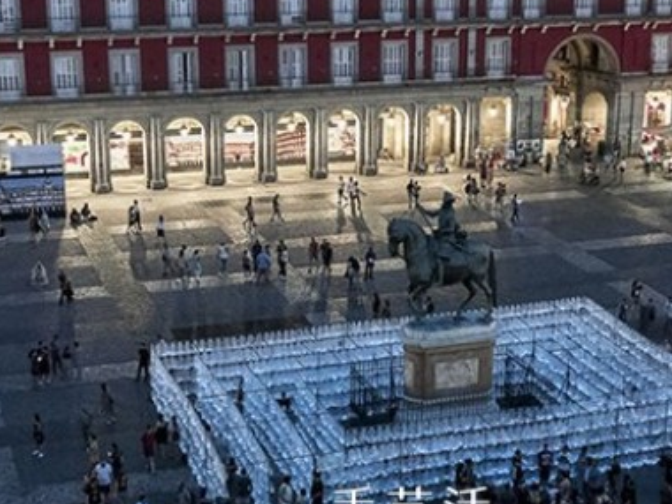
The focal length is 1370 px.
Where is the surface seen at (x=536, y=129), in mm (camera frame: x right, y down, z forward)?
(10566, -6432, 71801)

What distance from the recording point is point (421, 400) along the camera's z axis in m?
36.4

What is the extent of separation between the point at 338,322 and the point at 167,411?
9868mm

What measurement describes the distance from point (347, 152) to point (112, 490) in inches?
1608

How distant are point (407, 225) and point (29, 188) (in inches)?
1100

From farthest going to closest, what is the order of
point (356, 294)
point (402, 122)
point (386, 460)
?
1. point (402, 122)
2. point (356, 294)
3. point (386, 460)

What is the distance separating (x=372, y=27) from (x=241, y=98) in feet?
24.0

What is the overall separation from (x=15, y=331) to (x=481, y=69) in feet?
108

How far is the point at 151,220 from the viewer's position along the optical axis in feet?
197

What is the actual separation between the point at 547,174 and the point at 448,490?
39382mm

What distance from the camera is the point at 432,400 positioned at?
36397mm

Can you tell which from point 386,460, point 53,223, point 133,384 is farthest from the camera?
point 53,223

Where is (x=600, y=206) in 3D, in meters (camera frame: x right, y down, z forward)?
(12.26, -2.14, 63.04)

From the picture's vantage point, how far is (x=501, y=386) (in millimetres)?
38660

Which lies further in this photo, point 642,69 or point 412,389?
point 642,69

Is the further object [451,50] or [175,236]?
[451,50]

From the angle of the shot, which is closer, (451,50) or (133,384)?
(133,384)

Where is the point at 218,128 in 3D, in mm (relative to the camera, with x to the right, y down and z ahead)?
(-5592, -5898, 65806)

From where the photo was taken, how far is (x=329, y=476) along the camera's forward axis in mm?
32336

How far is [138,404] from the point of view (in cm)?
3856

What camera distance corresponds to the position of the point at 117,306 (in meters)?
47.6

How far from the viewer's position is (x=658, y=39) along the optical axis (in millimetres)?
72991

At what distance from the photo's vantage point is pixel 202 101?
214ft
